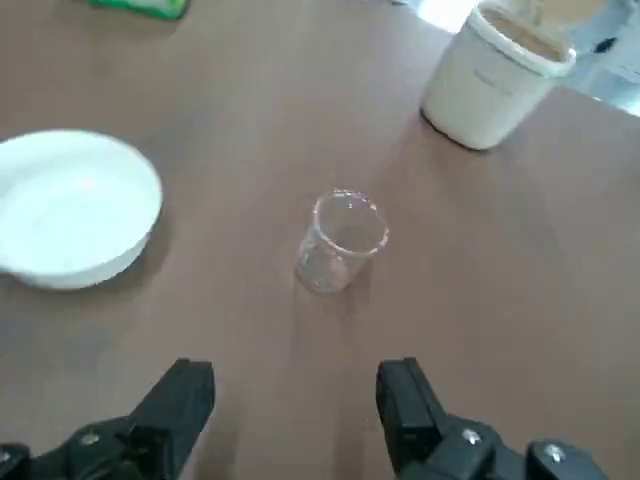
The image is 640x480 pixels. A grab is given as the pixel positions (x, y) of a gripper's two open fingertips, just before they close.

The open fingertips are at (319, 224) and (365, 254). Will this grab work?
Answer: No

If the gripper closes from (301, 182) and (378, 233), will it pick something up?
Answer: No

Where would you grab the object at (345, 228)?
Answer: [[299, 212], [386, 266]]

